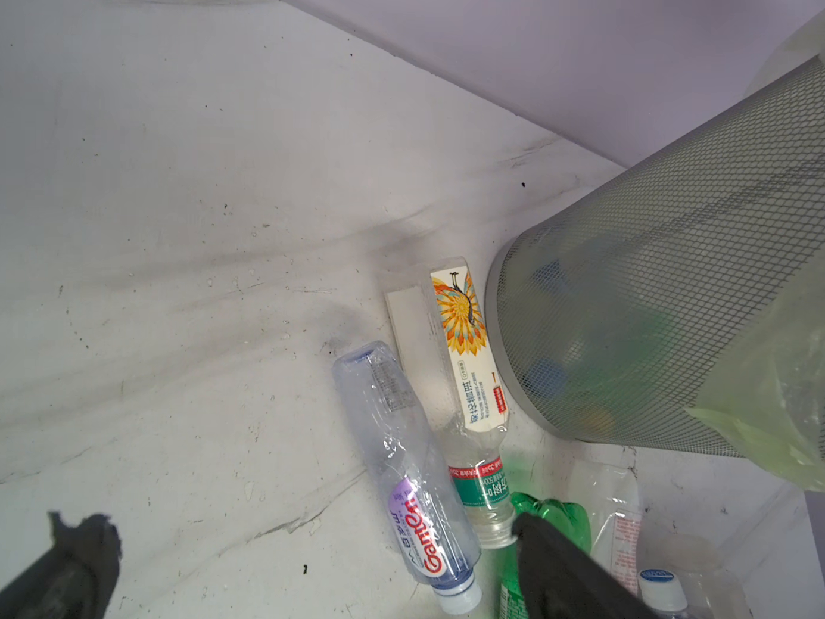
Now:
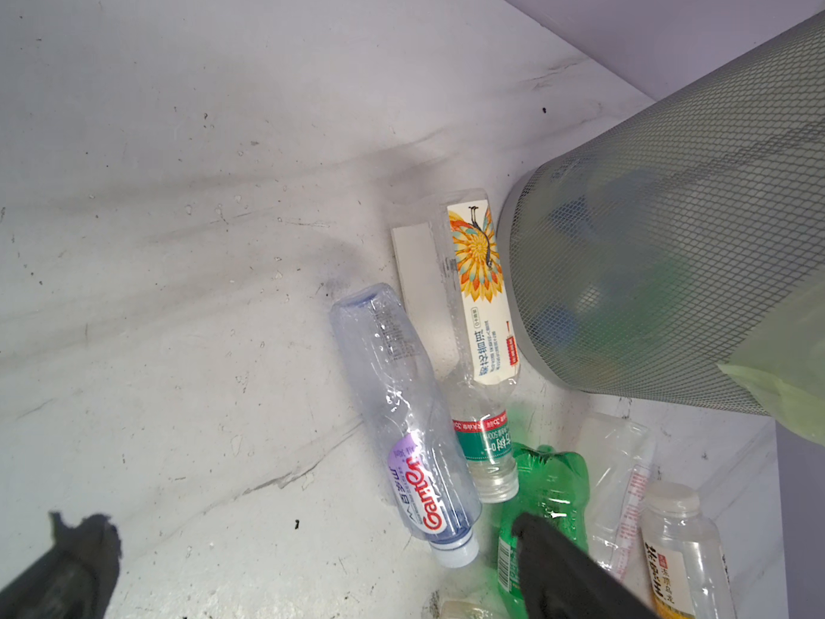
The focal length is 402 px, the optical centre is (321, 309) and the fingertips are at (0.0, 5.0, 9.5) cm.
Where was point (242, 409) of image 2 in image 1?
[254, 457]
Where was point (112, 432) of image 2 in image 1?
[140, 477]
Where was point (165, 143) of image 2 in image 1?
[192, 229]
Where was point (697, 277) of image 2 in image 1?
[662, 327]
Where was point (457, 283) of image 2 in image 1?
[445, 339]
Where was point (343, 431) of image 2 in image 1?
[347, 478]
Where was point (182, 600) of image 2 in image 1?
out of view
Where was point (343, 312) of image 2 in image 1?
[344, 367]
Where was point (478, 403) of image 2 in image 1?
[475, 452]
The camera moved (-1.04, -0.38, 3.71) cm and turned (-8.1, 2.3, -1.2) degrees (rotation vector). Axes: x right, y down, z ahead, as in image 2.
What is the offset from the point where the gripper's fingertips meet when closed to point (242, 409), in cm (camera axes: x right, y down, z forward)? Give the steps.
Match in image 1: (254, 457)
Lens distortion: small, but non-square pixels can throw off triangulation
Estimated depth ≈ 25.8 cm
Right of the camera ≈ -5.1 cm
Down from the camera ≈ 6.0 cm
Offset = (right, down, depth) - fingertips = (-5.1, 6.0, 25.8) - (0.0, 5.0, 9.5) = (-5.1, 1.0, 16.3) cm
Between the fingers? no
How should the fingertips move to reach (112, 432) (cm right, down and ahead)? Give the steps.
Match in image 1: (140, 477)
Lens distortion: small, but non-square pixels can throw off triangulation
Estimated depth ≈ 22.8 cm
Right of the camera ≈ -11.8 cm
Down from the camera ≈ 6.5 cm
Offset = (right, down, depth) - fingertips = (-11.8, 6.5, 22.8) - (0.0, 5.0, 9.5) = (-11.8, 1.5, 13.3) cm
Between the fingers? no
